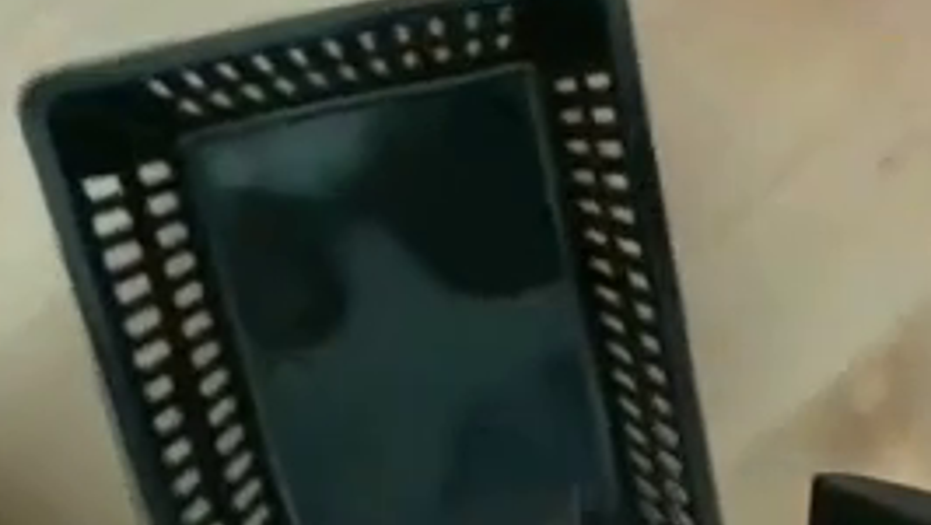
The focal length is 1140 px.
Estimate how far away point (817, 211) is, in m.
0.281
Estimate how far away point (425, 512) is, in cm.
28.7
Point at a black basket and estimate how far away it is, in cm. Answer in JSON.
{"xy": [393, 148], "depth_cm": 26.3}
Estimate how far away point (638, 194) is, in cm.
22.0
